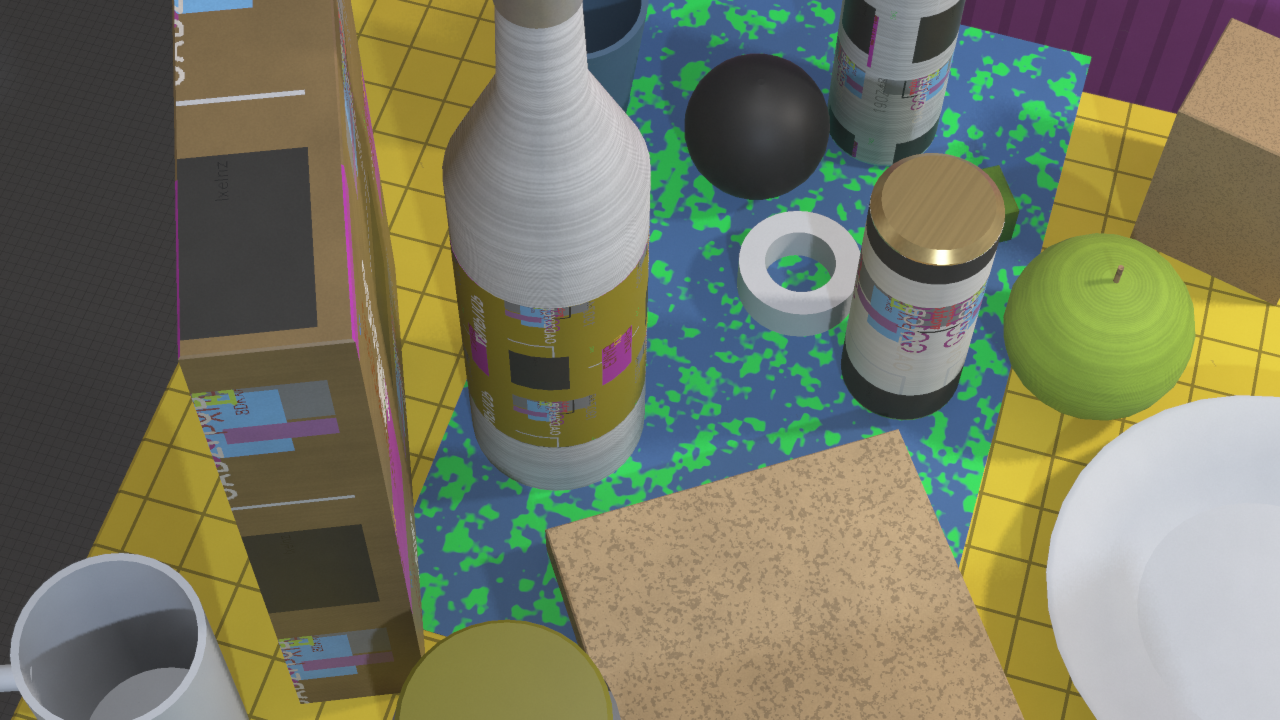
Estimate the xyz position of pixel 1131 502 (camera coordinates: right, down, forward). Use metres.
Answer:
(0.209, 0.061, 0.899)

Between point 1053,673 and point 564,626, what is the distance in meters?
0.203

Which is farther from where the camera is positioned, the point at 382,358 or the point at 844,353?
the point at 844,353

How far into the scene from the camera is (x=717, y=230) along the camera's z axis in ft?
3.219

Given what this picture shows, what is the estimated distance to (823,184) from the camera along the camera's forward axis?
99.5 cm

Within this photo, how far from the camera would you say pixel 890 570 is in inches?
34.35

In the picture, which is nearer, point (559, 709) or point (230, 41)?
point (230, 41)

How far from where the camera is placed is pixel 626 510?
2.904 ft

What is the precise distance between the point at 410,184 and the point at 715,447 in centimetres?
19.8

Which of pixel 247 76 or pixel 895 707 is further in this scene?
pixel 895 707

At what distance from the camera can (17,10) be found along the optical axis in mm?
2078

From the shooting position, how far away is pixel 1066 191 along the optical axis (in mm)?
994

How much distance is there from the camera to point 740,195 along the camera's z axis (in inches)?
37.96

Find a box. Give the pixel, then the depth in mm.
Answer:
[297,331], 625 mm

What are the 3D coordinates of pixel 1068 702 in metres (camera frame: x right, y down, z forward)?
(0.176, 0.140, 0.867)

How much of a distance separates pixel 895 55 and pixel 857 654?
26.3 centimetres

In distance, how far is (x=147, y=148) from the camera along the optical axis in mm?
1996

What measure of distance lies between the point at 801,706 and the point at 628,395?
144 millimetres
